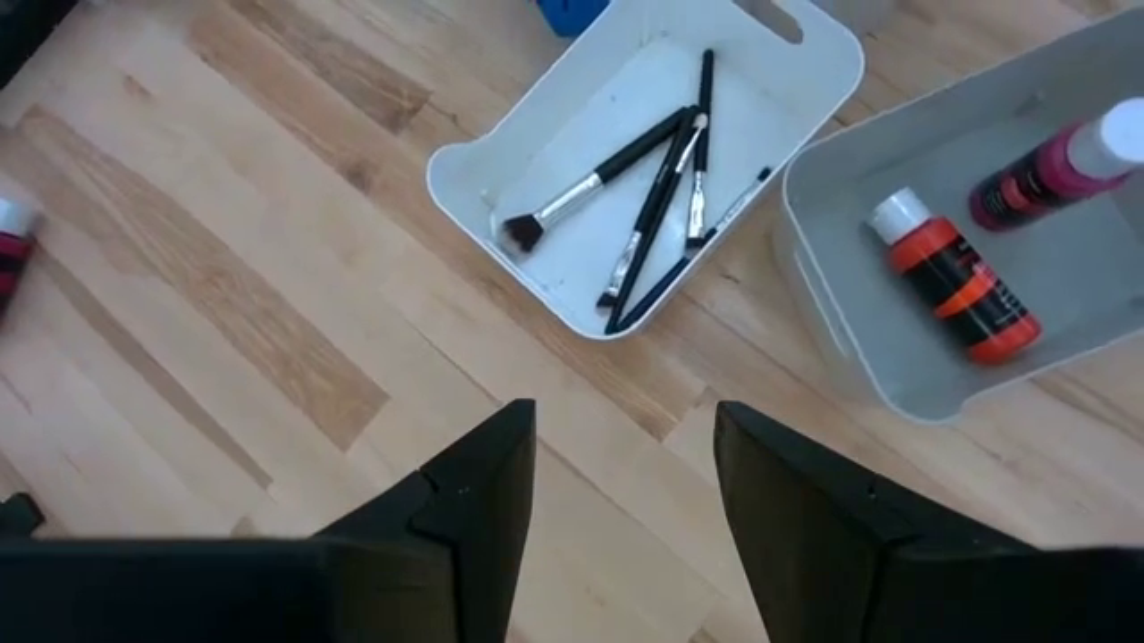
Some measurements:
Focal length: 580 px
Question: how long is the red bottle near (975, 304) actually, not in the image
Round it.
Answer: About 10 cm.

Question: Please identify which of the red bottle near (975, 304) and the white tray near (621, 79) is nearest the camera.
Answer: The red bottle.

